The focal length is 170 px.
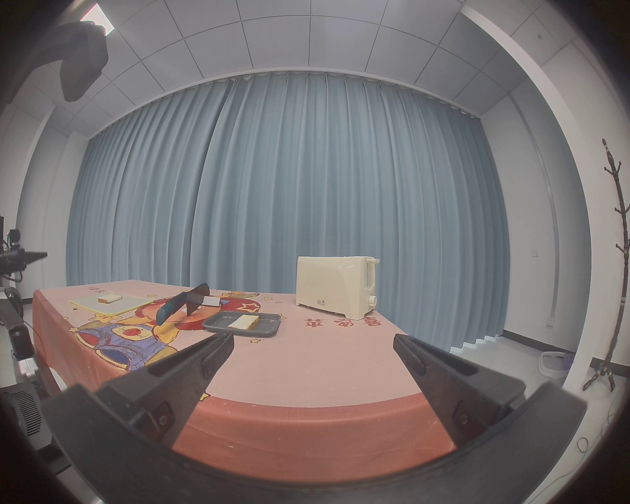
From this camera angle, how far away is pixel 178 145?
121.1 cm

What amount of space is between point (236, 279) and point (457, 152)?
2423 mm

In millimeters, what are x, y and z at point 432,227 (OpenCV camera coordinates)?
(1010, -214, 1275)

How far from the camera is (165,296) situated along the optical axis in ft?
1.596

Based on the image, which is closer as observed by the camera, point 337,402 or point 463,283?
point 337,402

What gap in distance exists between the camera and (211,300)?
1.521 ft

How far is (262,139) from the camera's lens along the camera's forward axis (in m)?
1.251

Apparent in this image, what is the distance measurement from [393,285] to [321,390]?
4.121 ft

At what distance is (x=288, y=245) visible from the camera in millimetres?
1216

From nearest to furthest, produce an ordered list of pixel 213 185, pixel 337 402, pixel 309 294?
pixel 337 402, pixel 309 294, pixel 213 185

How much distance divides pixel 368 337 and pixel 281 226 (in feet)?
3.409

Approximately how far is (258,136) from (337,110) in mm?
764

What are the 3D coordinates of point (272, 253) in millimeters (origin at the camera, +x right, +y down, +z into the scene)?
(-296, 11, 1208)

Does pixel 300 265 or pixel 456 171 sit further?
pixel 456 171

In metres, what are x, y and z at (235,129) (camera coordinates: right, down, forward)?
(-0.683, -1.077, 1.220)

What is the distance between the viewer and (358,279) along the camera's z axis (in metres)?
0.415

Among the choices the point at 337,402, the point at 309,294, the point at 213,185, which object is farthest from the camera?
the point at 213,185

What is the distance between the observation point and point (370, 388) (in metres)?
0.166

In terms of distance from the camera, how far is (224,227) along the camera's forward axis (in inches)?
47.47

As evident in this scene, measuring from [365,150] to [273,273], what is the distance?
123.8cm

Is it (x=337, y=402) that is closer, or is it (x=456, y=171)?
(x=337, y=402)

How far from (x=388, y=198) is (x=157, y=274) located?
2.073 meters

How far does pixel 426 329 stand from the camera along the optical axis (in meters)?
1.250
